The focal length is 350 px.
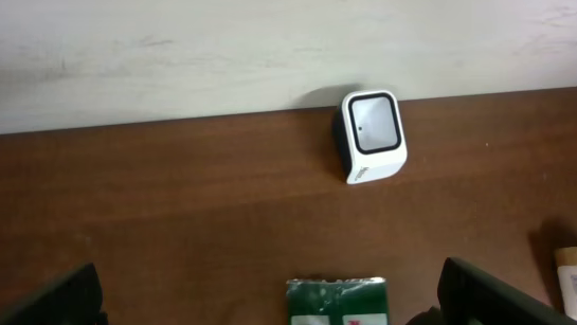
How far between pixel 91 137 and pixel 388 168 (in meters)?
0.45

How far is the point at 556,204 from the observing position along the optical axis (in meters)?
0.60

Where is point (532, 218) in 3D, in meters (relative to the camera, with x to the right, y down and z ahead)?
(0.398, 0.092, 0.577)

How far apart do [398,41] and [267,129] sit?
23.2 cm

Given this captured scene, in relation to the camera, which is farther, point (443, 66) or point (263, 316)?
point (443, 66)

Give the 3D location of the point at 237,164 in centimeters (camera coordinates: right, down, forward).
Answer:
(-7.9, 0.3, 52.7)

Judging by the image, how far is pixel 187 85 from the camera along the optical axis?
1.530ft

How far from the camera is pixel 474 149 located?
613 millimetres

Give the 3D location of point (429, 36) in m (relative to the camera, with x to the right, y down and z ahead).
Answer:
(0.189, -0.170, 0.468)

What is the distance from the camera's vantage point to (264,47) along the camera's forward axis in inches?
16.70

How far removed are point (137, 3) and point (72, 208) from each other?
29.8cm

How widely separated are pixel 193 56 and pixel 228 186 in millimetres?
194

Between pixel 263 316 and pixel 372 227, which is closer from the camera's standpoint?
pixel 263 316

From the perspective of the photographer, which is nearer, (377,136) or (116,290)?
(116,290)

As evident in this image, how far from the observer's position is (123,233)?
1.510ft

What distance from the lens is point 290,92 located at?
0.53 metres

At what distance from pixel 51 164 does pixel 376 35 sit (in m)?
0.49

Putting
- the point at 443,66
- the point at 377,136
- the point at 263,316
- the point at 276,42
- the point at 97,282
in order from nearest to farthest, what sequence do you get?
the point at 97,282
the point at 276,42
the point at 263,316
the point at 377,136
the point at 443,66

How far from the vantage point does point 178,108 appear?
516 millimetres

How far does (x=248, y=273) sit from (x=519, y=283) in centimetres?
40.7

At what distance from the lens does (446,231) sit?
54.3 cm

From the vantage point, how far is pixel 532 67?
1.977 ft

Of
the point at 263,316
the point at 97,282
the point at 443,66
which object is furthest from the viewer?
the point at 443,66
